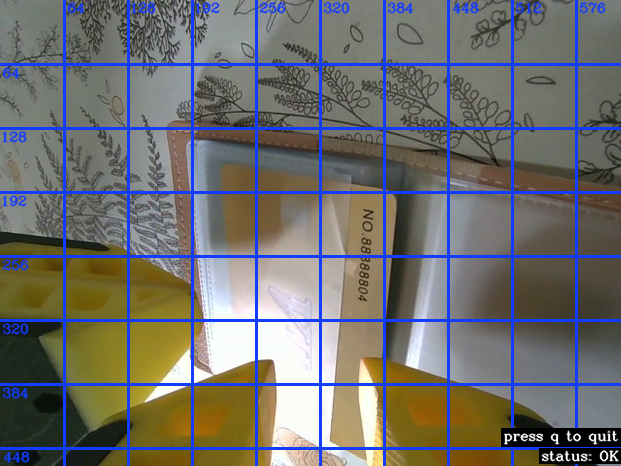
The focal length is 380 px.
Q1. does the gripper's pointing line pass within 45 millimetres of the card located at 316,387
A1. Yes.

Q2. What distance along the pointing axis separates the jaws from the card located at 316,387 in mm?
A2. Approximately 17 millimetres.

